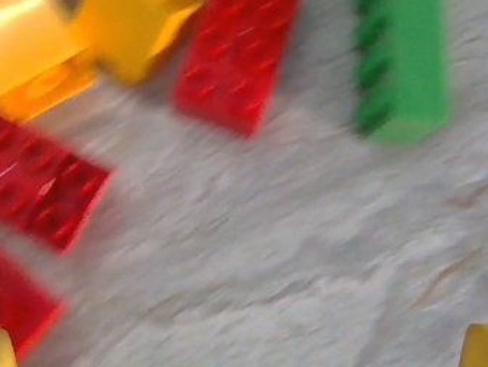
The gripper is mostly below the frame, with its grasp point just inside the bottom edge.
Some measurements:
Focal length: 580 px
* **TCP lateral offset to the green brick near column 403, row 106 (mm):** 55 right
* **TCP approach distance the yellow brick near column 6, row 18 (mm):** 111
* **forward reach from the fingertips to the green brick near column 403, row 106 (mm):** 106
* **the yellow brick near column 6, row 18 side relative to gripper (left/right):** left
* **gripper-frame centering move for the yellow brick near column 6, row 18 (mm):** 72 left / 29 up
